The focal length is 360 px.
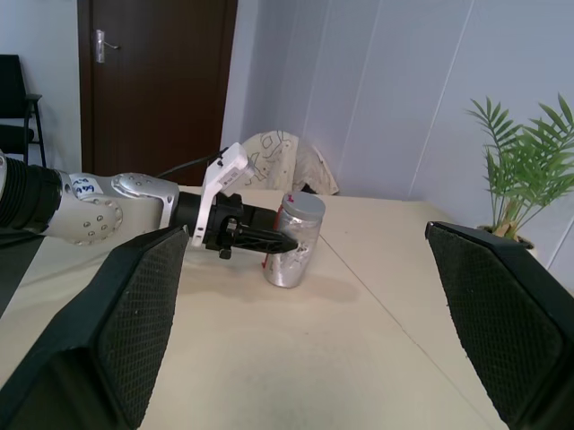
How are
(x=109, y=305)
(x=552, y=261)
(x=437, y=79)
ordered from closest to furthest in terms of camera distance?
(x=109, y=305), (x=552, y=261), (x=437, y=79)

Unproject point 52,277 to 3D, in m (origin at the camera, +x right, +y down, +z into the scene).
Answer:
(-0.234, 0.067, 0.358)

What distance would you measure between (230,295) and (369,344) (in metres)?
0.158

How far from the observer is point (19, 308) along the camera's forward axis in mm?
311

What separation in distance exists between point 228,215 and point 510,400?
0.319 m

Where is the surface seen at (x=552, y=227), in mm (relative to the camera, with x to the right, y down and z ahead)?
(493, 28, 636)

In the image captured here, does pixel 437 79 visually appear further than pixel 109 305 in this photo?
Yes

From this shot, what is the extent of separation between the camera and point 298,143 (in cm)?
139.8

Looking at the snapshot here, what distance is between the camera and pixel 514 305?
66mm

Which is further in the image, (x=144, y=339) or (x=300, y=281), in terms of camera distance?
(x=300, y=281)

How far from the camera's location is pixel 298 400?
0.939 ft

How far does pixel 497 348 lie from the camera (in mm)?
71

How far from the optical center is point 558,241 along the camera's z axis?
62.6 centimetres

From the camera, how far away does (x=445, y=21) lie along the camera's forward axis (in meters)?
0.861

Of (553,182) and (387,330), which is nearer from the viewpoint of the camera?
(387,330)

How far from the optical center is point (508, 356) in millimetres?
68

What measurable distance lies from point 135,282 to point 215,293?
33.3 cm

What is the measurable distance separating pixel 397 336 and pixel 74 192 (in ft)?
1.159

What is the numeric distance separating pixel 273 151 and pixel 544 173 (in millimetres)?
1030

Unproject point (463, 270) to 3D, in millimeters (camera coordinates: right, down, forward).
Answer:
(43, 14, 83)

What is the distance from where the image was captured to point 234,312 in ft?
1.211

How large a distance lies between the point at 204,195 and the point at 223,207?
0.024 meters

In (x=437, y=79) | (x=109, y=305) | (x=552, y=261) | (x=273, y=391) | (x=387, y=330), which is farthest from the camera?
(x=437, y=79)
